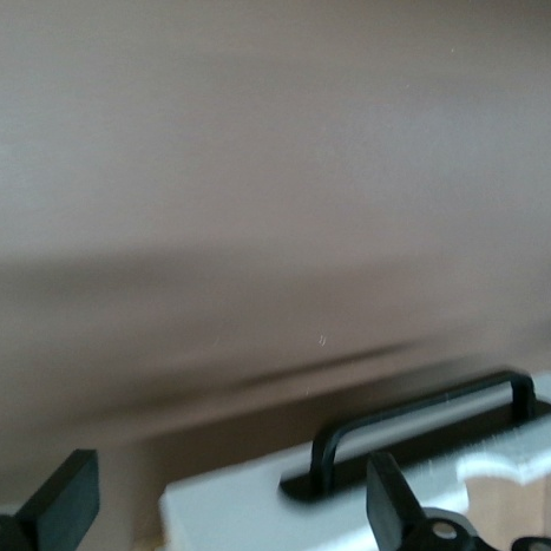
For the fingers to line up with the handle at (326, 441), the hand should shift 0.05 m right.
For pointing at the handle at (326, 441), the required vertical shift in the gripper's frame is down.
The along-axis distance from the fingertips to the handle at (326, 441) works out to 0.10 m.
